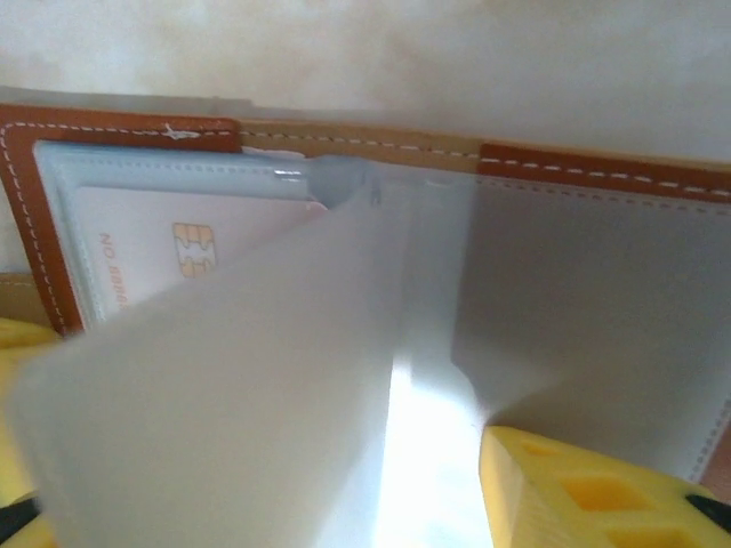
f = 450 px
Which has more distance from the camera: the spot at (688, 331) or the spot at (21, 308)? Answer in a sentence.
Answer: Given the spot at (21, 308) and the spot at (688, 331), the farther one from the lens is the spot at (21, 308).
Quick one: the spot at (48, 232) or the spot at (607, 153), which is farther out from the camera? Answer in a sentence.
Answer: Depth comparison of the spot at (607, 153) and the spot at (48, 232): the farther is the spot at (48, 232).
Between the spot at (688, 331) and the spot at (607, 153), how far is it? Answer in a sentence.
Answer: The spot at (688, 331) lies at a distance from the spot at (607, 153) of about 35 millimeters.
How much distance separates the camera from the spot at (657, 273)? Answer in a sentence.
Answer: In this image, the depth of the spot at (657, 273) is roughly 76 millimeters.
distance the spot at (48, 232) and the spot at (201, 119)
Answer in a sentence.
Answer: A straight line from the spot at (48, 232) to the spot at (201, 119) would be 50 millimeters long.
